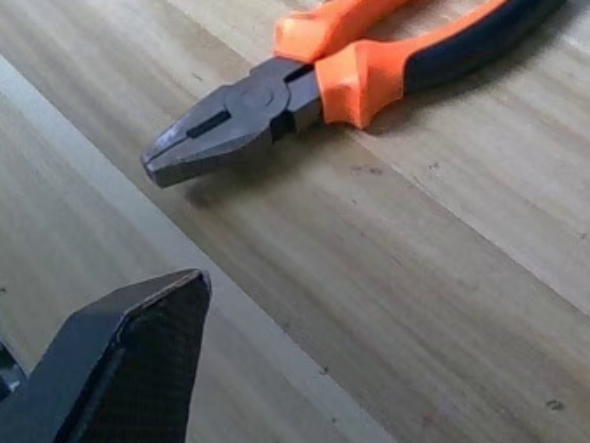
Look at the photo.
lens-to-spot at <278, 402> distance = 0.165 m.
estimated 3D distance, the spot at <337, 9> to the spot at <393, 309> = 0.099 m.
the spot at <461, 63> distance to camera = 0.209 m.
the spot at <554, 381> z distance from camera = 0.158 m.
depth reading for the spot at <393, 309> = 0.175 m.
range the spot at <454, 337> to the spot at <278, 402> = 0.046 m.
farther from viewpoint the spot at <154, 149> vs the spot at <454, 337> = The spot at <154, 149>.
